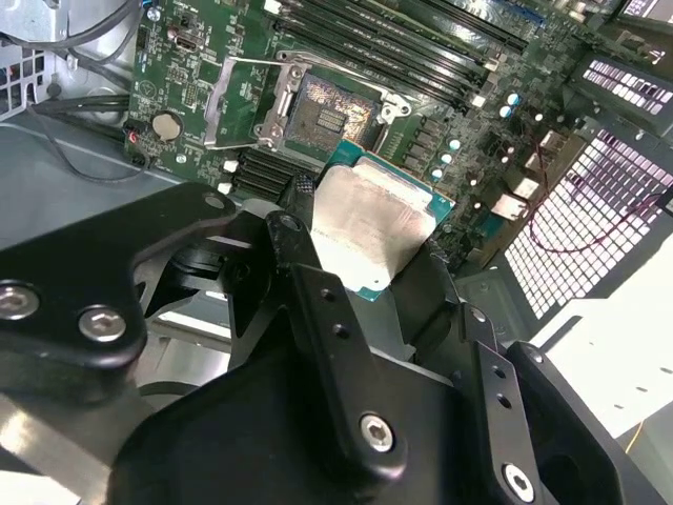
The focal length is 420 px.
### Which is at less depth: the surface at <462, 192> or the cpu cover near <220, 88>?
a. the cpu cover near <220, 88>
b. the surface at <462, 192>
a.

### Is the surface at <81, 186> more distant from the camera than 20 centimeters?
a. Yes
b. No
a.

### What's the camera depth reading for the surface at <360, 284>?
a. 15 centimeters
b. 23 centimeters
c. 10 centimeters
a.

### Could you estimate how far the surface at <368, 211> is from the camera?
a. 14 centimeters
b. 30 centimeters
a.

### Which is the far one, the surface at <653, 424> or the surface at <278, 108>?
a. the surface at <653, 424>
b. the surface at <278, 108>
a.

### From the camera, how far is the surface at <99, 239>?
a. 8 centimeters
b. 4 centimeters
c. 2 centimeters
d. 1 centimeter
a.

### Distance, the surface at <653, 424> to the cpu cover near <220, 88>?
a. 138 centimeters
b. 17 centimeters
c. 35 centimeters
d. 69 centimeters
d.

